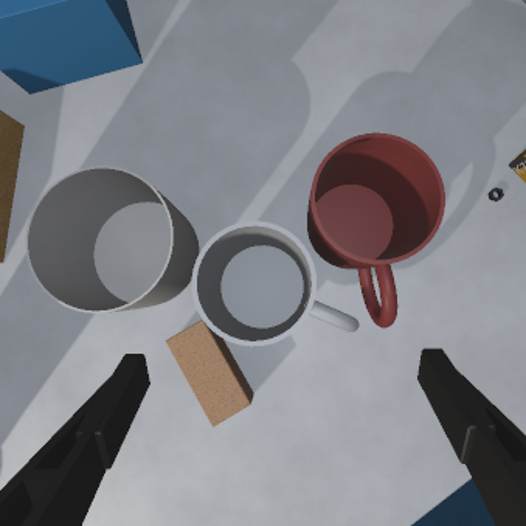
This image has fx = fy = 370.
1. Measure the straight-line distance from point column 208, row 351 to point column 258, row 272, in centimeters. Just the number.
7.3
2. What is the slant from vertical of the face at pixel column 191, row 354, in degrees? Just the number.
90
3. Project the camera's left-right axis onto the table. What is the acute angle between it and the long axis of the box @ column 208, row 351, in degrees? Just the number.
60
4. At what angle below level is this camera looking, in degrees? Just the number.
84
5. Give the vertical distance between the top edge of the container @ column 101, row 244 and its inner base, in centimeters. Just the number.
7.6
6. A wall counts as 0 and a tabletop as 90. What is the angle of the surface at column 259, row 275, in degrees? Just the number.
90
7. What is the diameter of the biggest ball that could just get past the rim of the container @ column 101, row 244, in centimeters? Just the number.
8.8
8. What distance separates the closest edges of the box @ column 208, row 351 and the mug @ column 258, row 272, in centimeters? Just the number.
1.2
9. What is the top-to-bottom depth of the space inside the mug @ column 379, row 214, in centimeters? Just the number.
8.3
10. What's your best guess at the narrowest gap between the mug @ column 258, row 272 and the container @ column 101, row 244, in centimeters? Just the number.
1.8
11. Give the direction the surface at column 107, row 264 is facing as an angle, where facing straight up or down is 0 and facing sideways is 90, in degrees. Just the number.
0
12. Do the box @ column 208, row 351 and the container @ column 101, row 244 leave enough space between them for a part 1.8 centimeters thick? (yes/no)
yes
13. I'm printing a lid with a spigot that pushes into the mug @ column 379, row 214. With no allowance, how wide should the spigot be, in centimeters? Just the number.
7.4
